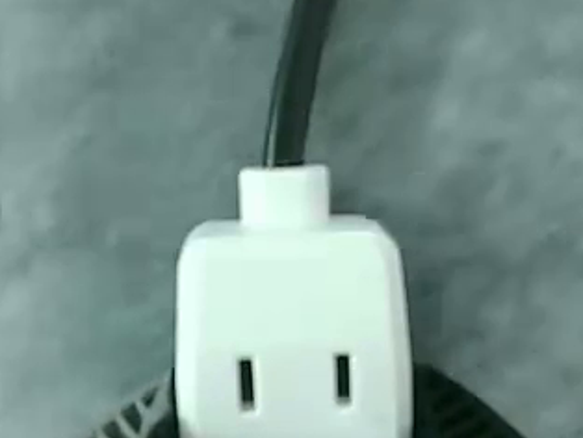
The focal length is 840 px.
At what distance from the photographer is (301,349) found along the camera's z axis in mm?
96

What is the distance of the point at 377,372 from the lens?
0.095m

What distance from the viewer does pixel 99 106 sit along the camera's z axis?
0.109 metres

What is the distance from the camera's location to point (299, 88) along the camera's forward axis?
9.9cm

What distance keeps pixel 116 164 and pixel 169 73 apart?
1.4 cm

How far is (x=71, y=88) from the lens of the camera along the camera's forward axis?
10.8 cm

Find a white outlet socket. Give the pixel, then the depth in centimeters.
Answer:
[294, 325], 9.5 centimeters

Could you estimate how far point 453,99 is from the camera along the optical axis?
10.6 centimetres

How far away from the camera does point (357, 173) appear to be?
11.1 centimetres

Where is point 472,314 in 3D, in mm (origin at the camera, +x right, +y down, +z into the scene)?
(25, 13, 117)

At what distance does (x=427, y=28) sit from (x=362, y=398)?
4.5 centimetres

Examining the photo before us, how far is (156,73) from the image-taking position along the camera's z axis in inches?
4.23

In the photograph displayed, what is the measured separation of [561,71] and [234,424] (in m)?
0.058

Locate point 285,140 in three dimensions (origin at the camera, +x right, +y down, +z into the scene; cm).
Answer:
(-0.1, -0.9, 9.9)

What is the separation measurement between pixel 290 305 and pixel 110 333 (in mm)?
36
